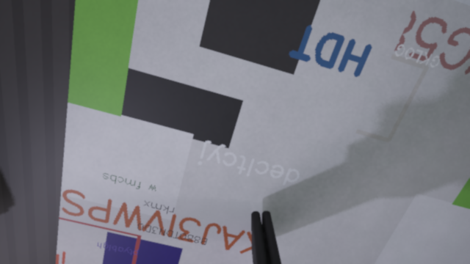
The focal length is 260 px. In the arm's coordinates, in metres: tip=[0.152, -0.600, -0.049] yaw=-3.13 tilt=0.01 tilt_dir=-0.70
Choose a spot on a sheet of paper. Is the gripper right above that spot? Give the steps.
Sheet of paper: at (267, 131)
Going straight down, the gripper lands at: (259, 222)
Error right in the picture ≈ 0.004 m
Error up in the picture ≈ 0.044 m
Picture right, in the arm's axes = (cos(yaw), sin(yaw)) = (cos(-3.13), sin(-3.13)) = (-1.000, -0.012)
Picture up, in the arm's axes = (-sin(yaw), cos(yaw)) = (0.012, -1.000)
Move = error right × picture right + error up × picture up = 0.004 × (-1.000, -0.012) + 0.044 × (0.012, -1.000) = (-0.003, -0.044) m
Target = tip + move = (0.152, -0.600) + (-0.003, -0.044) = (0.149, -0.644) m
Distance to move = √((-0.003)² + (-0.044)²) = 0.044 m
Lined up (within 0.02 m)? 0.044 ≥ 0.02, so no
